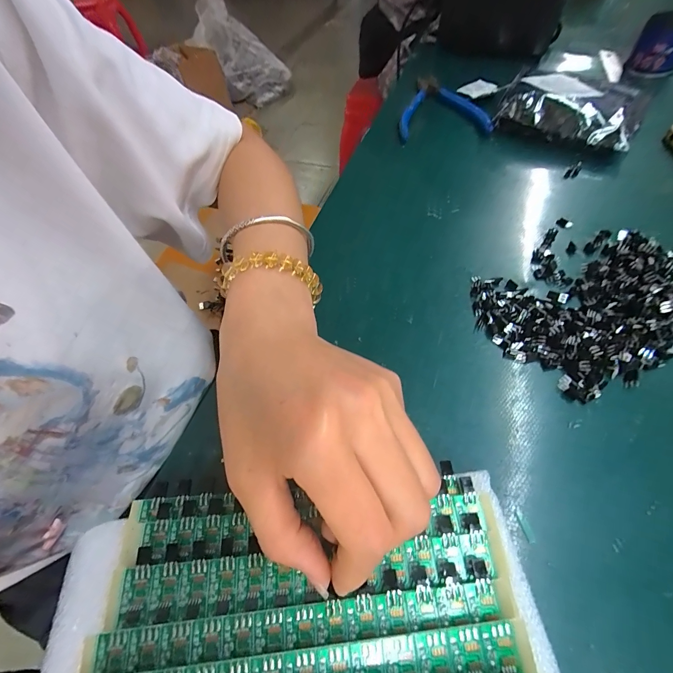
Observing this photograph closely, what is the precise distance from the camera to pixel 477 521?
0.468 ft

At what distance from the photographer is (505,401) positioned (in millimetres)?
194

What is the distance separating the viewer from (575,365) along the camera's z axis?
201mm

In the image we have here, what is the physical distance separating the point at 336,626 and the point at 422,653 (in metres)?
0.033

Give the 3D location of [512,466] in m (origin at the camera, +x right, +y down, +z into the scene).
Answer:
(0.095, 0.071, 0.175)

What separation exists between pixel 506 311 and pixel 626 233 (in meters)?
0.132

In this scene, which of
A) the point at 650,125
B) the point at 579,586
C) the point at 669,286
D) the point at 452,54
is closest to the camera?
the point at 579,586

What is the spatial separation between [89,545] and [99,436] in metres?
0.085

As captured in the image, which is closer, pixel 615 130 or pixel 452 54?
pixel 615 130

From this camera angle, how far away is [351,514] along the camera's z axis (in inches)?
3.94

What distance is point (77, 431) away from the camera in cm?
20.2

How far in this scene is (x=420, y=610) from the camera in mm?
125

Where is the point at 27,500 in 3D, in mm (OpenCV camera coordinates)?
(-182, 97, 188)

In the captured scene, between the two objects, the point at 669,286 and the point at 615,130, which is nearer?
the point at 669,286

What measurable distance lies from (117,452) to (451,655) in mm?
232

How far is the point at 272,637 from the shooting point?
12.2cm

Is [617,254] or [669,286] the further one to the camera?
[617,254]

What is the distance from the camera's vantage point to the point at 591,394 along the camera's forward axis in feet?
0.634

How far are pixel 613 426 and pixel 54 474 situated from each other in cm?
33.4

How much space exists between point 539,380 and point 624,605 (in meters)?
0.111

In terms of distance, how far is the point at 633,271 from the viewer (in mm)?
233

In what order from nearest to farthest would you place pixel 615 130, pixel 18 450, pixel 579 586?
1. pixel 579 586
2. pixel 18 450
3. pixel 615 130

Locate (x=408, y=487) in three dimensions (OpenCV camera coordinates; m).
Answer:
(0.026, 0.054, 0.115)
